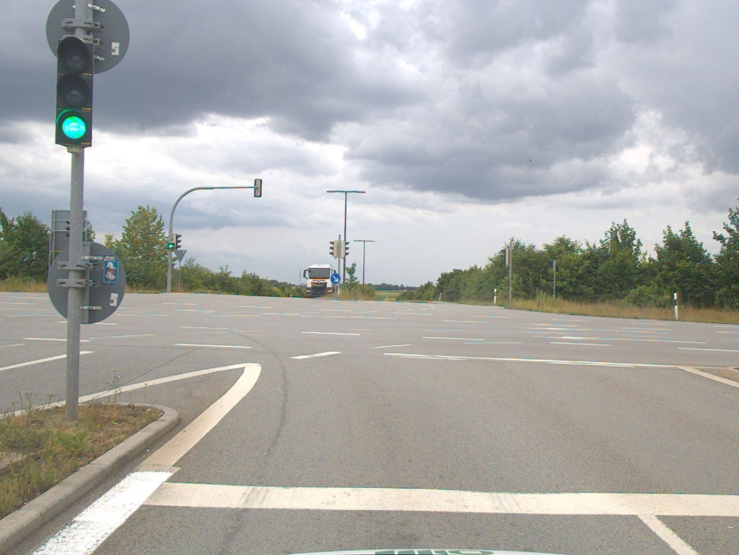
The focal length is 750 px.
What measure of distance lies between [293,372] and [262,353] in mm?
2450

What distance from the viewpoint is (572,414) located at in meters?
8.47

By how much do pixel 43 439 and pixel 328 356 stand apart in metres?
7.36

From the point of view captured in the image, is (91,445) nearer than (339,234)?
Yes

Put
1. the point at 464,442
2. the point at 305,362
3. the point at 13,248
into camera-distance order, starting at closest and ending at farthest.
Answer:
the point at 464,442, the point at 305,362, the point at 13,248

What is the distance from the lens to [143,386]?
9598 millimetres

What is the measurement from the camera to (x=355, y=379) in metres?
10.7

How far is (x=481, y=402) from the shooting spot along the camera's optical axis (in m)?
9.22

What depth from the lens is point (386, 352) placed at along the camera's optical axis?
14.3m

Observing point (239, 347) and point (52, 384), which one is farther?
point (239, 347)

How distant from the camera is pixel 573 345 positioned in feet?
55.5

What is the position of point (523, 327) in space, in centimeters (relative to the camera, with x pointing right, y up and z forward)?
(457, -142, 2206)

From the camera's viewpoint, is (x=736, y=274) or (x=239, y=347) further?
(x=736, y=274)

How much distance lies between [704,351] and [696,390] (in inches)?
262

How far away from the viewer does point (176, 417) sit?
7321mm

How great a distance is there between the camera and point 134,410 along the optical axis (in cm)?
760

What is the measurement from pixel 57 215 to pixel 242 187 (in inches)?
403

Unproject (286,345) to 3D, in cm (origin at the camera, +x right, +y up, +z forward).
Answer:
(-166, -129, 1490)

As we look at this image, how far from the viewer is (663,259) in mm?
44347

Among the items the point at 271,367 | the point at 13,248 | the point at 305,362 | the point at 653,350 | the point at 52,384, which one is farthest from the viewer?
the point at 13,248

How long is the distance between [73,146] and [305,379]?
16.0 ft

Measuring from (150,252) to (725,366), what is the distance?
42.2 m

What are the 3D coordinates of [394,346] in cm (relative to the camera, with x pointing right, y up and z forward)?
(53, -137, 1556)
